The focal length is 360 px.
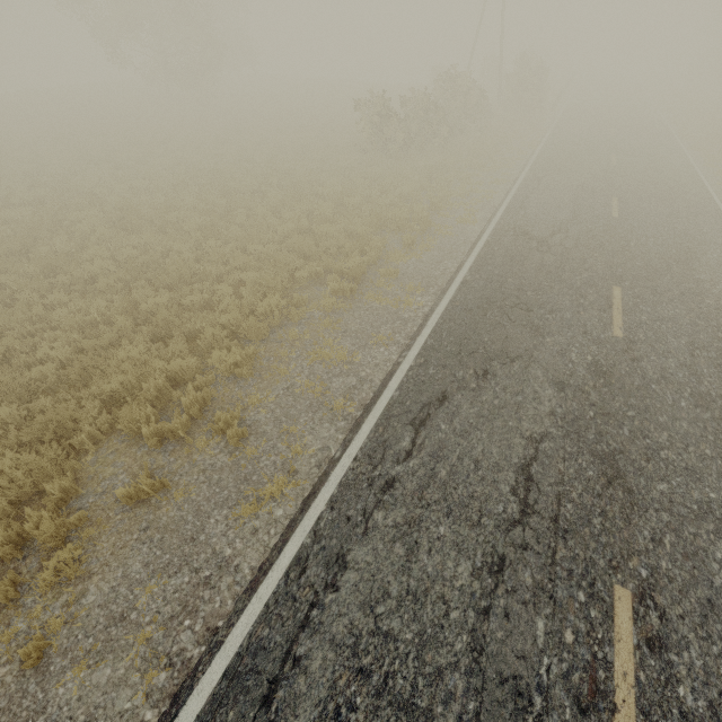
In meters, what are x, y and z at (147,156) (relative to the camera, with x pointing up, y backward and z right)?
(10.19, -17.97, -10.64)

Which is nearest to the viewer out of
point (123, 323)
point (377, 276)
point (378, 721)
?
point (378, 721)

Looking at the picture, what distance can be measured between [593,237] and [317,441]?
1078 centimetres

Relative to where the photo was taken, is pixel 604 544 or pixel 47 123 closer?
pixel 604 544

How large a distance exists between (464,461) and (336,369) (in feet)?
9.88

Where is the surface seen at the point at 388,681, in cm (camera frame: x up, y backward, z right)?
(-315, -354, 27)

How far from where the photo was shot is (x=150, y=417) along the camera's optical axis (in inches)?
239

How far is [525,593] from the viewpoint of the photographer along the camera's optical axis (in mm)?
4074

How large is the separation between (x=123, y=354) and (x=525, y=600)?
7.49 m

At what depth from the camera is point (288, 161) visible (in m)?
16.7

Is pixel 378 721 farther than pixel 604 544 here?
No

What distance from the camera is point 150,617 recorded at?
412 cm

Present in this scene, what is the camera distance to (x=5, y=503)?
4961 millimetres

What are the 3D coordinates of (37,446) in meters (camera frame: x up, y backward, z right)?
(-1.38, -5.84, -5.23)

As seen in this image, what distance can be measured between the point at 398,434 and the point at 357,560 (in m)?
1.97

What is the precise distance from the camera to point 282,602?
13.4 ft

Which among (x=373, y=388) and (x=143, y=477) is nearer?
(x=143, y=477)

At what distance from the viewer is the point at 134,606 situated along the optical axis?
4145mm

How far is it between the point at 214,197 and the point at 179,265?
541cm

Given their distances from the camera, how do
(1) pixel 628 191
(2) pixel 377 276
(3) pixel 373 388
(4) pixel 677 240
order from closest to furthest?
(3) pixel 373 388 → (2) pixel 377 276 → (4) pixel 677 240 → (1) pixel 628 191

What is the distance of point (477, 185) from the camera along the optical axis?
51.6 ft

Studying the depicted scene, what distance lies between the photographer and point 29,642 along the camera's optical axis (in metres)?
3.74

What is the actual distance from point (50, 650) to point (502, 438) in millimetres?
6149
